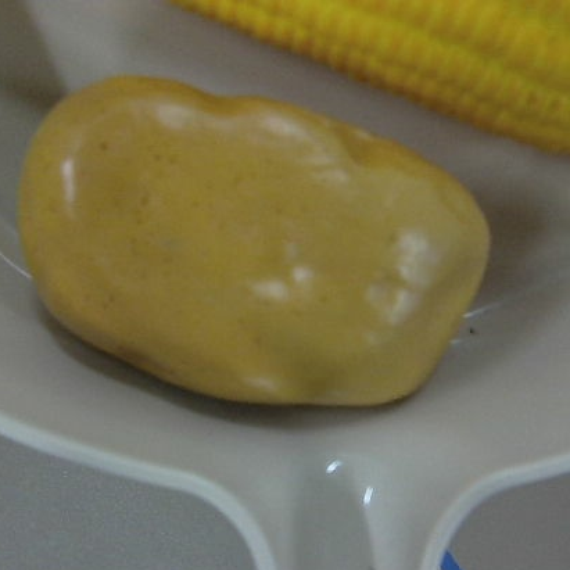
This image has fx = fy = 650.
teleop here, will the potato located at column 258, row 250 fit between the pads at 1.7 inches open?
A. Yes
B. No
B.
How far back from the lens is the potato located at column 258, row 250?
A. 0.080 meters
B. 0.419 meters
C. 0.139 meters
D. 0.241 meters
C.
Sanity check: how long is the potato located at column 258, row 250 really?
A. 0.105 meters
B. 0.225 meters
A.
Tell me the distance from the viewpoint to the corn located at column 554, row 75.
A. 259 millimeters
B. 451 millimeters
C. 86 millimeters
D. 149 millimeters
D.
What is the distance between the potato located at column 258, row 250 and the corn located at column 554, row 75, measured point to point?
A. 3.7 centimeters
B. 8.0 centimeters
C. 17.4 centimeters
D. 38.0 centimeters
B.
